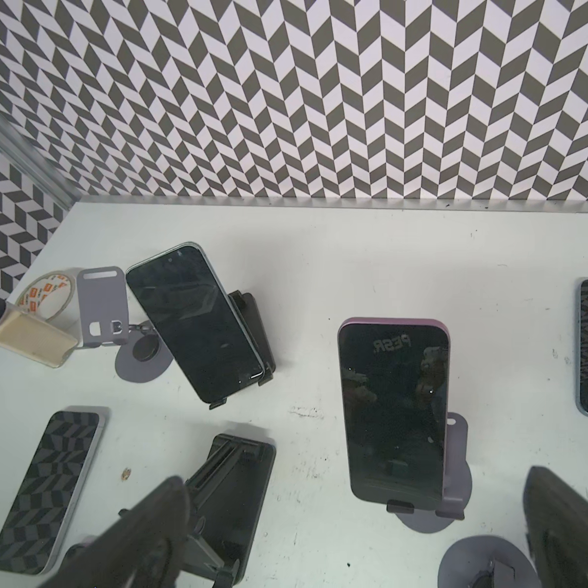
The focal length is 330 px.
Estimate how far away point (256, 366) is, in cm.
34.2
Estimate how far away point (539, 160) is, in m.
0.40
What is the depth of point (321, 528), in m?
0.31
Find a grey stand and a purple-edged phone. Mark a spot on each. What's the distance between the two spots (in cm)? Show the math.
Grey stand: pixel (426, 521), depth ≈ 29.8 cm
Purple-edged phone: pixel (394, 352), depth ≈ 20.4 cm
Difference across the image ≈ 16.1 cm
Depth difference = 29.8 - 20.4 = 9.4 cm
Total distance = √(difference across the image² + depth difference²) = √(16.1² + 9.4²) = 18.6 cm
